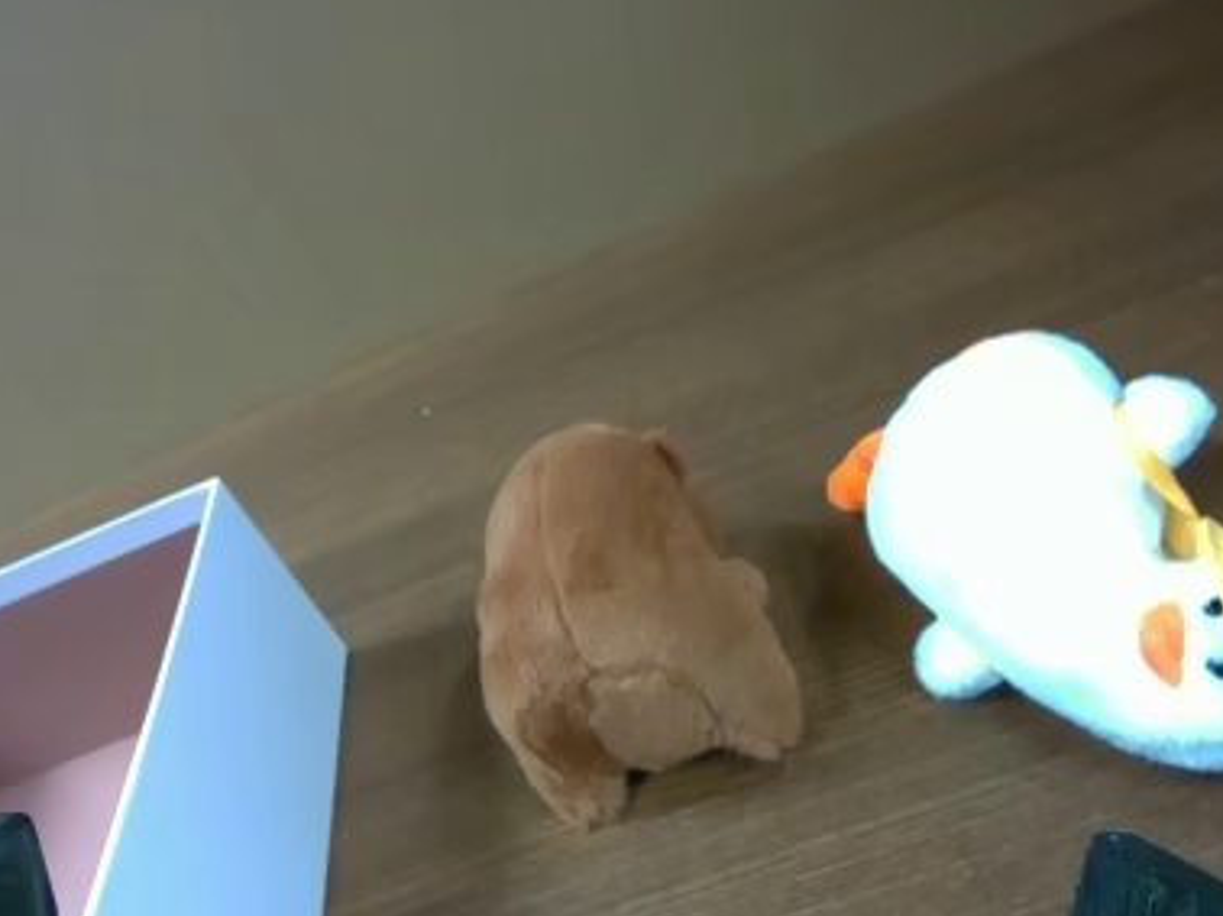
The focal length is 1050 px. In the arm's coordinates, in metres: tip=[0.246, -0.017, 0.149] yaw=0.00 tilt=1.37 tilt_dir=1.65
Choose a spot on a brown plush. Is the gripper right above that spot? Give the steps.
Brown plush: at (635, 665)
Going straight down, the gripper lands: below the picture
Offset right in the picture ≈ -0.027 m
Offset up in the picture ≈ 0.127 m
Picture right, in the arm's axes = (cos(yaw), sin(yaw)) = (cos(0.00), sin(0.00)) = (1.000, 0.000)
Picture up, in the arm's axes = (-sin(yaw), cos(yaw)) = (0.000, 1.000)
Move = offset right * picture right + offset up * picture up = -0.027 * (1.000, 0.000) + 0.127 * (0.000, 1.000) = (-0.027, 0.127) m
Target = tip + move = (0.246, -0.017) + (-0.027, 0.127) = (0.219, 0.110) m
Distance to move = sqrt((-0.027)^2 + 0.127^2) = 0.130 m
Lined up (within 0.02 m)? 0.130 >= 0.02, so no
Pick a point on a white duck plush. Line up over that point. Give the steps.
White duck plush: at (1189, 639)
Going straight down, the gripper lands: below the picture
Offset right in the picture ≈ 0.094 m
Offset up in the picture ≈ 0.108 m
Picture right, in the arm's axes = (cos(yaw), sin(yaw)) = (cos(0.00), sin(0.00)) = (1.000, 0.000)
Picture up, in the arm's axes = (-sin(yaw), cos(yaw)) = (0.000, 1.000)
Move = offset right * picture right + offset up * picture up = 0.094 * (1.000, 0.000) + 0.108 * (0.000, 1.000) = (0.094, 0.108) m
Target = tip + move = (0.246, -0.017) + (0.094, 0.108) = (0.340, 0.091) m
Distance to move = sqrt(0.094^2 + 0.108^2) = 0.143 m
Already lined up (within 0.02 m)? 0.143 >= 0.02, so no
